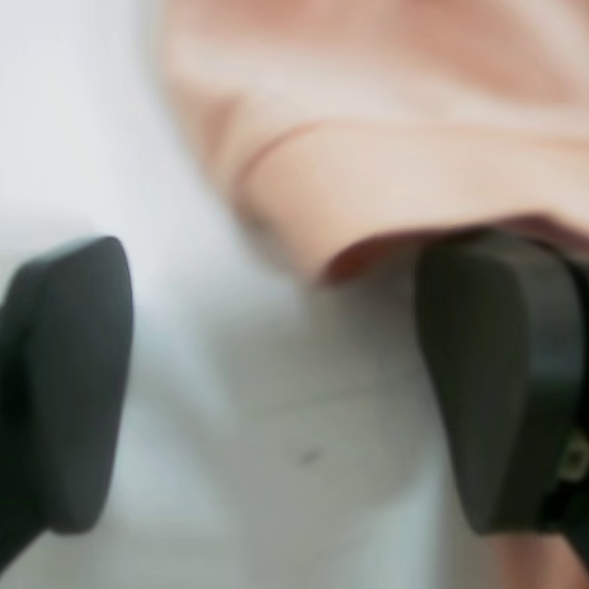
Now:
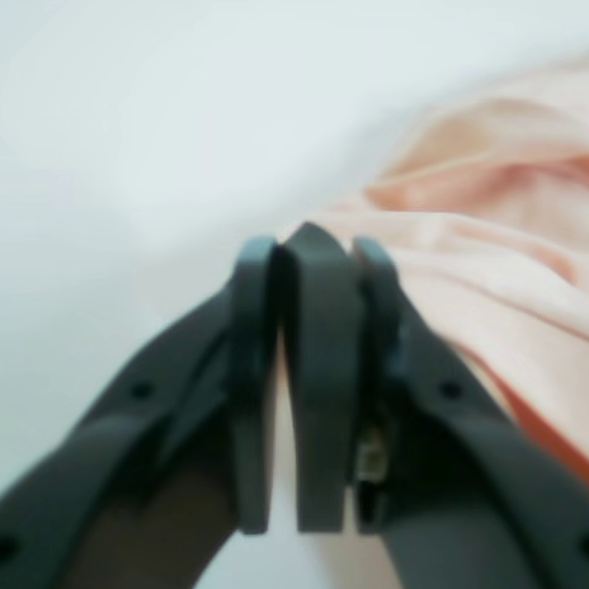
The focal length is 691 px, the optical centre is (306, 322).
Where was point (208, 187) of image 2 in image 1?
out of view
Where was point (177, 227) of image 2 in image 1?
out of view
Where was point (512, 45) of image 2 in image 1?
out of view
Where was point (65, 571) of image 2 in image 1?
on the gripper
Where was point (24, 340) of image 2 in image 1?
out of view
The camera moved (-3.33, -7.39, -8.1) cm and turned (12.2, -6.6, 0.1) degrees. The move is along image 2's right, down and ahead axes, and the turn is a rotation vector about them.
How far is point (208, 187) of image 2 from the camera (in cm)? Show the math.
In image 1: out of view, so can't triangulate
Depth by eye ~ 25.9 cm
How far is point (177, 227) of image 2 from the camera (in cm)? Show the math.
In image 1: out of view, so can't triangulate
Depth by eye ~ 25.4 cm
